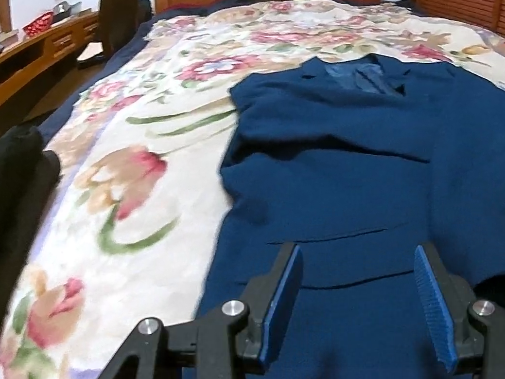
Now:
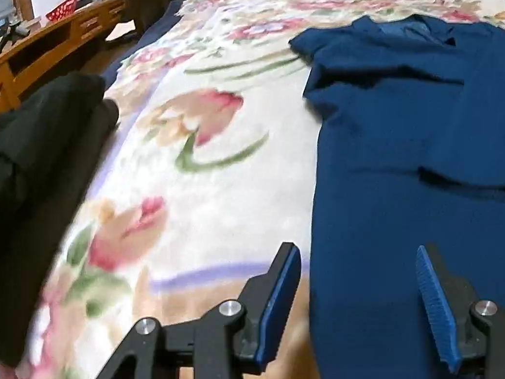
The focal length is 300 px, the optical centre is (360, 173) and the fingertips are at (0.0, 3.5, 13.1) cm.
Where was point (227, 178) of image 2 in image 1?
[136, 266]
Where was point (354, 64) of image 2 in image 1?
[276, 131]
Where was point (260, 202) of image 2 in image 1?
[157, 302]
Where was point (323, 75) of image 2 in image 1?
[243, 144]
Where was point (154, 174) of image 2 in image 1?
[79, 249]
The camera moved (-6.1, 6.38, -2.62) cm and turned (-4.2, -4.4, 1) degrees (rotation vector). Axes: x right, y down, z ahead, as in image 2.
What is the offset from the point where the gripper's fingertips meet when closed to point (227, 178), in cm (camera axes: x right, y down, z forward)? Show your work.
In image 1: (136, 266)
Lens distortion: too large to triangulate
Depth ≈ 23.6 cm
Right of the camera ≈ -11.3 cm
Down from the camera ≈ 0.4 cm
From the fingertips = (right, down, depth) − fingertips = (-11.3, 0.4, 23.6) − (0.0, 3.5, 13.1) = (-11.3, -3.1, 10.5) cm
Between the fingers? no
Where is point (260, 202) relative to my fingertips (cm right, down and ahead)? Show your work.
In image 1: (157, 302)
Lens distortion: too large to triangulate
Depth ≈ 21.1 cm
Right of the camera ≈ -7.4 cm
Down from the camera ≈ 2.1 cm
From the fingertips = (right, down, depth) − fingertips = (-7.4, 2.1, 21.1) − (0.0, 3.5, 13.1) = (-7.4, -1.4, 8.0) cm
Between the fingers? no
